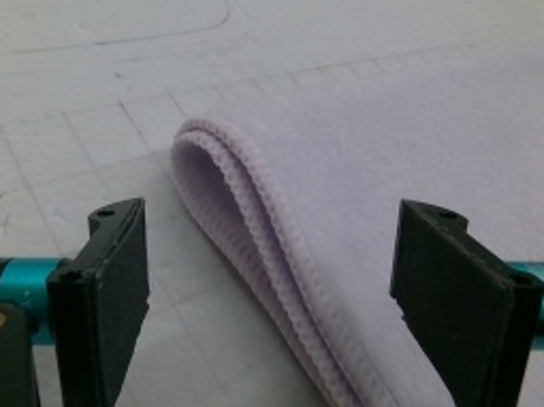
(1) Which is the more faraway one, pixel (161, 79) or pixel (116, 224)?
Solution: Pixel (161, 79).
(2) Please tell me the depth of pixel (184, 201) as seen from the camera.
Solution: 0.132 m.
(3) Length of the straight line joining pixel (485, 346) and pixel (184, 201)?
Solution: 0.085 m.
